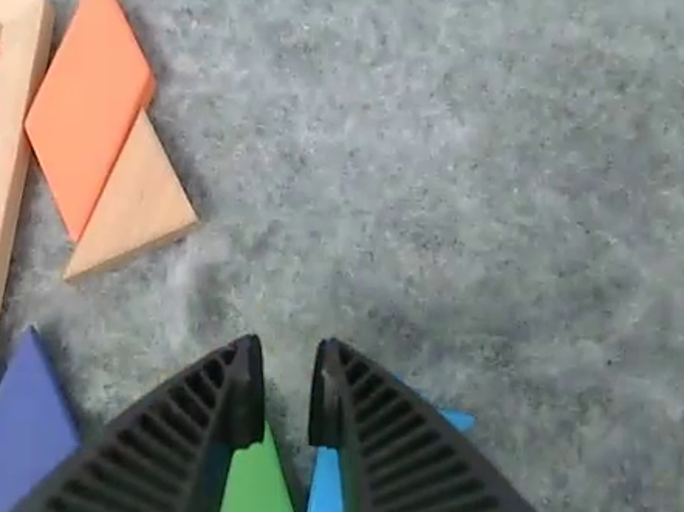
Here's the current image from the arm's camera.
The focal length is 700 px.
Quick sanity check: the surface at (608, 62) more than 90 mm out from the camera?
Yes.
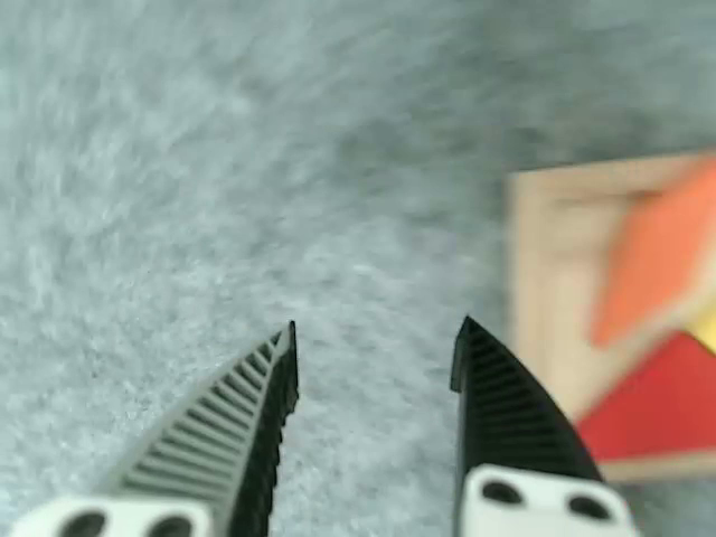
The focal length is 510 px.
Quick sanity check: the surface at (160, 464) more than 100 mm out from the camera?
No.
